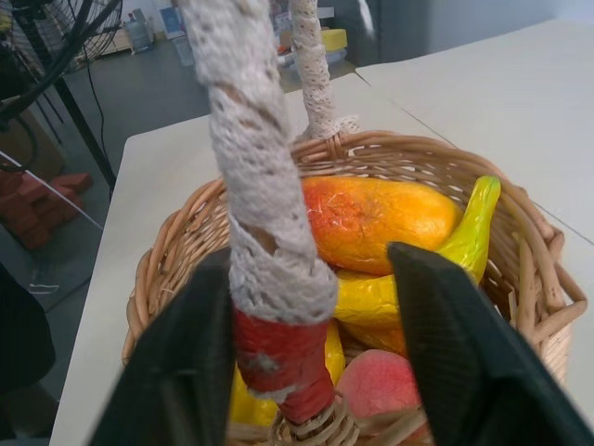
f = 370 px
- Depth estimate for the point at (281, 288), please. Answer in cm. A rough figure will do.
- 7 cm
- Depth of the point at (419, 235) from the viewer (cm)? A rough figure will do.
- 18 cm
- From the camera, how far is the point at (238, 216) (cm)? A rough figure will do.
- 7 cm
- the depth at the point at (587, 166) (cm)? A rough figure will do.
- 31 cm
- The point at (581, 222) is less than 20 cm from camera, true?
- no
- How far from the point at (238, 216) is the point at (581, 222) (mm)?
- 303 mm
